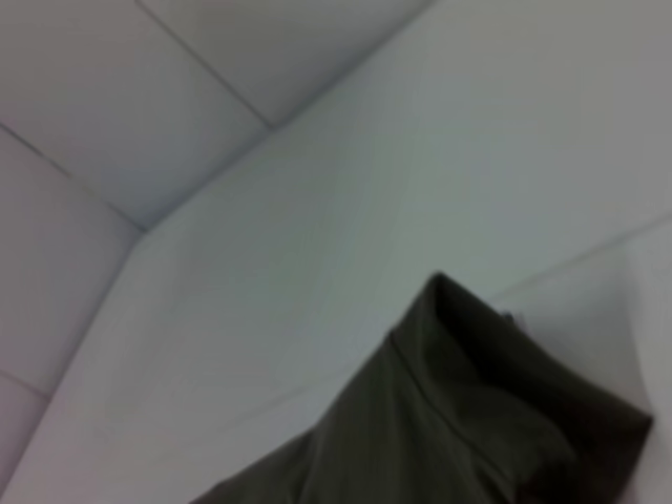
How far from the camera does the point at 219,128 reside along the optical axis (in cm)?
105.4

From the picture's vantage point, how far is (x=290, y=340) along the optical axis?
0.54 m

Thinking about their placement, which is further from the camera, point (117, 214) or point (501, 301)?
point (117, 214)

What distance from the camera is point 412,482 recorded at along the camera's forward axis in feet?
0.88

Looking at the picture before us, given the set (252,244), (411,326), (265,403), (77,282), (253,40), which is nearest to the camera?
(411,326)

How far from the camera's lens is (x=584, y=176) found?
39.4 centimetres

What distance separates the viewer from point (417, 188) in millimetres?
544

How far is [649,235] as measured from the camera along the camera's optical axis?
32.7 centimetres

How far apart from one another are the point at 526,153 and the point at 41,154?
3.256 ft

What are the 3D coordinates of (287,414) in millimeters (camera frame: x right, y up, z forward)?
(-40, -117, 468)

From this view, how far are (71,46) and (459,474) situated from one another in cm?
97.3

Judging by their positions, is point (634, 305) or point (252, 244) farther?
point (252, 244)

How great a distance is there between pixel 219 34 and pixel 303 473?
2.493 feet

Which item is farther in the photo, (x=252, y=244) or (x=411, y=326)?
(x=252, y=244)

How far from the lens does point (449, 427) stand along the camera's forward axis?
10.18 inches

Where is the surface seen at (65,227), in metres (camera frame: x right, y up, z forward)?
(-0.497, 0.050, 1.155)

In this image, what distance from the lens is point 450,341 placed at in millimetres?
272

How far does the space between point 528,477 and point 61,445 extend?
0.73 meters

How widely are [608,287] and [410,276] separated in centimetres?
16.4

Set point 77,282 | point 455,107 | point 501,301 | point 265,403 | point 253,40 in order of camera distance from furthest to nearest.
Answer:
point 77,282 → point 253,40 → point 455,107 → point 265,403 → point 501,301

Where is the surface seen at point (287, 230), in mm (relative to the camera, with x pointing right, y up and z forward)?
(-61, 27, 706)

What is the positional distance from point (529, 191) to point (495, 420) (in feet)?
0.70

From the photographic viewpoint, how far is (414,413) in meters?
0.27
